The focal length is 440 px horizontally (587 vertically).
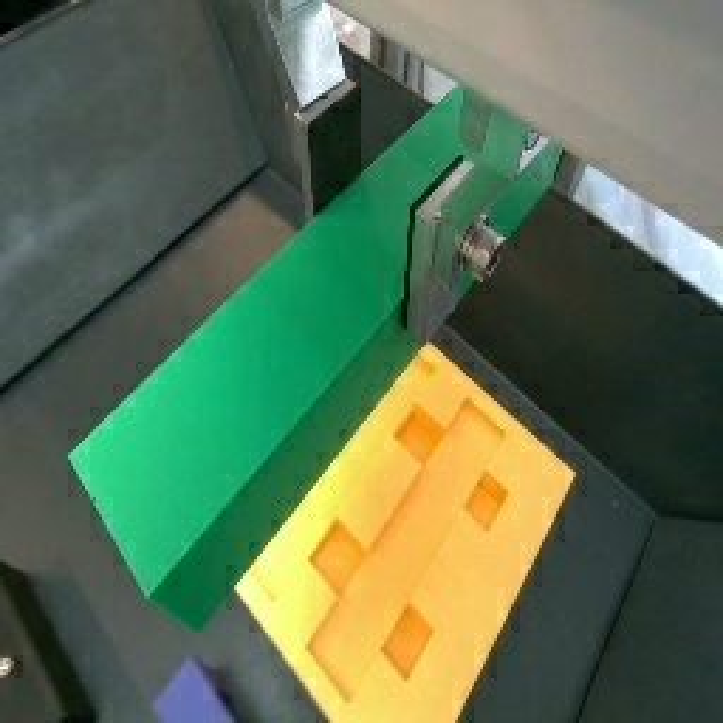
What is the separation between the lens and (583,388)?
39.5cm

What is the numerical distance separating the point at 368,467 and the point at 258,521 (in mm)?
252

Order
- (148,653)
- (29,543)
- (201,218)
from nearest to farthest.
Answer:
(148,653), (29,543), (201,218)

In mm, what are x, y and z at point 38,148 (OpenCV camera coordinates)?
(-326, -165, 452)

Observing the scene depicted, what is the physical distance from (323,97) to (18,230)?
46.2 cm

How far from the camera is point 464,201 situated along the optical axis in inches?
4.13

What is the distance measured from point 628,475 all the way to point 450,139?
0.362 meters

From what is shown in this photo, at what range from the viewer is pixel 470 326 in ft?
1.525

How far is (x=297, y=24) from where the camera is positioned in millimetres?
117

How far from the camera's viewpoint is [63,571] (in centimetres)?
37.4

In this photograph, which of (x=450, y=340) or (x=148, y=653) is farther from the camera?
(x=450, y=340)

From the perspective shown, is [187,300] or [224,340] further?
[187,300]

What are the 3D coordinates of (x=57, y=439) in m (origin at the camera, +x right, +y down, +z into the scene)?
(-0.287, 0.057, 0.424)

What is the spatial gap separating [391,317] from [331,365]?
0.071 feet

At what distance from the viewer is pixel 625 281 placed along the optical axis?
1.062 ft

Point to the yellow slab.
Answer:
(427, 523)

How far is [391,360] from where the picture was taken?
0.454 feet

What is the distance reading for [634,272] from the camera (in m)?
0.316
